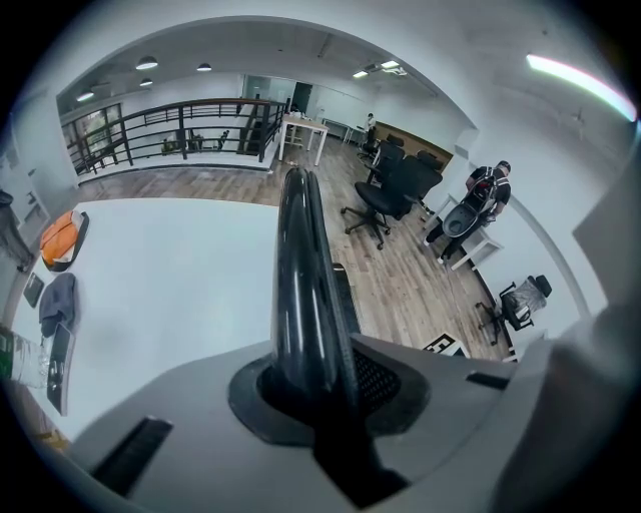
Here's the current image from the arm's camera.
- can see the backrest: yes
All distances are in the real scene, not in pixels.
- point (x=365, y=176) to point (x=349, y=123) straight line: 4.34 m
- point (x=331, y=225) depth: 1.68 m
